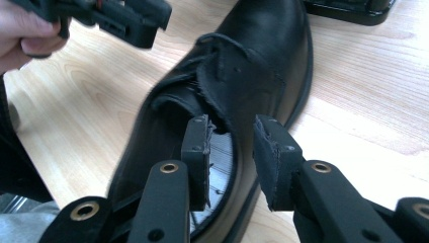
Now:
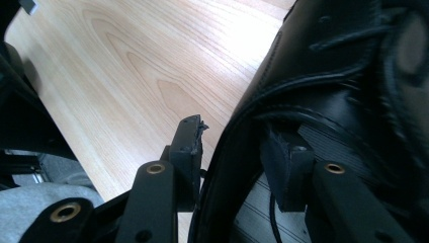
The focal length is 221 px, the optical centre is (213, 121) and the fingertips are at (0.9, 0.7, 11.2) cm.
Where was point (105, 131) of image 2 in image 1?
[72, 155]
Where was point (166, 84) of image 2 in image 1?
[125, 114]
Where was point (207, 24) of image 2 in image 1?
[156, 70]
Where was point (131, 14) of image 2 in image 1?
[102, 66]
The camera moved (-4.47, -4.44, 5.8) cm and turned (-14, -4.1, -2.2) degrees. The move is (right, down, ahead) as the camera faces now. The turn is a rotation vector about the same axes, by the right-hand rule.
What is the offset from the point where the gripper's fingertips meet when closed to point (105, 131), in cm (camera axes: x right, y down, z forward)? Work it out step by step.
Match in image 1: (72, 155)
Lens distortion: small
Corrected for the turn = (72, 155) rotated by (14, 4.1, 2.2) degrees = (94, 95)
Parallax in y = 95 - 131 = -36 px
Pixels from centre = 95 - 121 = -26 px
Depth = (focal length * move down - pixels from centre * move ahead) / parallax = (221 * (-4.44) - (-26) * 5.8) / (-36) = (-981.24 - (-150.8)) / (-36) = -830.44 / (-36) = 23.1 cm
Right of the camera = (x - centre x) * depth / focal length = (105 - 213) * 23.1 / 221 = -11.3 cm
Down from the camera = (y - centre y) * depth / focal length = (131 - 121) * 23.1 / 221 = 1.0 cm
From the fingertips = (right, down, depth) - fingertips = (-11.3, 1.0, 23.1) - (0.9, 0.7, 11.2) = (-12.2, 0.3, 11.9) cm
Between the fingers? no
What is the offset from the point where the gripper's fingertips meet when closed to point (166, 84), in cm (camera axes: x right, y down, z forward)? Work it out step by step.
Match in image 1: (125, 114)
Lens distortion: small
Corrected for the turn = (125, 114) rotated by (14, 4.1, 2.2) degrees = (141, 56)
Parallax in y = 56 - 84 = -28 px
Pixels from centre = 56 - 121 = -65 px
Depth = (focal length * move down - pixels from centre * move ahead) / parallax = (221 * (-4.44) - (-65) * 5.8) / (-28) = (-981.24 - (-377)) / (-28) = -604.24 / (-28) = 21.6 cm
Right of the camera = (x - centre x) * depth / focal length = (166 - 213) * 21.6 / 221 = -4.6 cm
Down from the camera = (y - centre y) * depth / focal length = (84 - 121) * 21.6 / 221 = -3.6 cm
From the fingertips = (right, down, depth) - fingertips = (-4.6, -3.6, 21.6) - (0.9, 0.7, 11.2) = (-5.5, -4.3, 10.4) cm
Between the fingers? no
